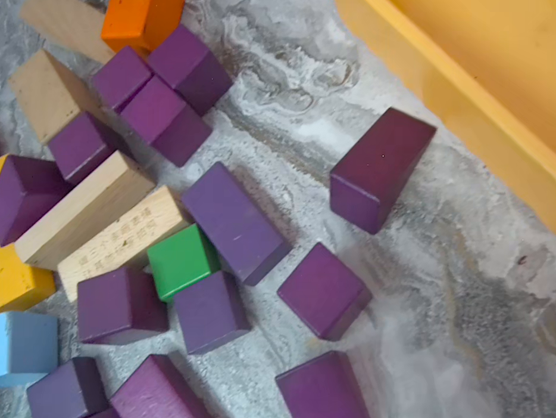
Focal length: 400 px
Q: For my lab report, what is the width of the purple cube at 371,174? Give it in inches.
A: Approx. 1.2 in
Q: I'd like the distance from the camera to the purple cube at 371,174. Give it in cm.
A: Approx. 19.4 cm
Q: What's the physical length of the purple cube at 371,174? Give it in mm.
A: Approx. 62 mm
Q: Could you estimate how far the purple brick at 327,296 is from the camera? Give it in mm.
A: Approx. 176 mm
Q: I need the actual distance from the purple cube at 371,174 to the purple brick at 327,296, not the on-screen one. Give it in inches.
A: Approx. 2.3 in
